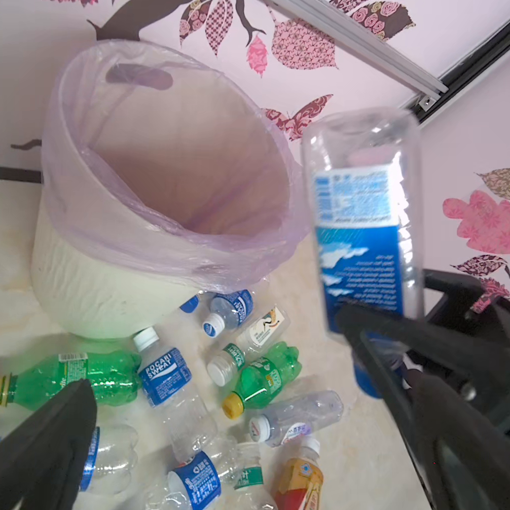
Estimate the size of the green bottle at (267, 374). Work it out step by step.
Physical size ≈ 15.9 cm
Edge pixels: (226, 415), (296, 347)
Size in the image = √((296 − 226)² + (415 − 347)²) = 98 px
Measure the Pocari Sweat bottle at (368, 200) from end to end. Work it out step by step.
Physical size ≈ 9.5 cm
Edge pixels: (355, 111), (385, 309)
Size in the image = √((385 − 355)² + (309 − 111)²) = 200 px
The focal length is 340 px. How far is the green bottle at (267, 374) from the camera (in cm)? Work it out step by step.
Depth = focal length × physical size / size in the image = 340 × 15.9 / 98 = 55.2 cm
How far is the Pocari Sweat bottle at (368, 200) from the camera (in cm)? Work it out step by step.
Depth = focal length × physical size / size in the image = 340 × 9.5 / 200 = 16.1 cm
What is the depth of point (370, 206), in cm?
16.1
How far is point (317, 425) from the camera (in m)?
0.56
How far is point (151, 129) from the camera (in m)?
0.49
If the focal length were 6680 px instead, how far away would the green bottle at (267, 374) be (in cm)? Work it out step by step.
Depth = focal length × physical size / size in the image = 6680 × 15.9 / 98 = 1083.8 cm
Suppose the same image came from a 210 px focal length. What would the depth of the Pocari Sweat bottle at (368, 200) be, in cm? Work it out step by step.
Depth = focal length × physical size / size in the image = 210 × 9.5 / 200 = 10.0 cm
